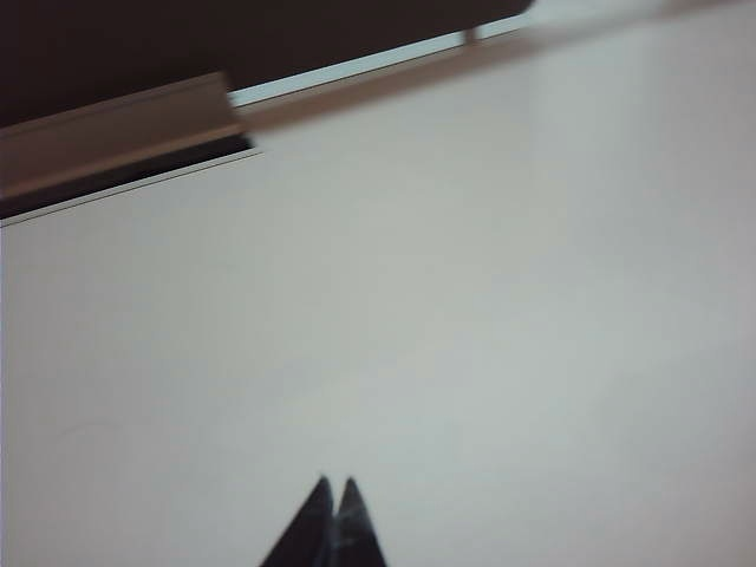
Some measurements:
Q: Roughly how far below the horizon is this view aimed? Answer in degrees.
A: 37 degrees
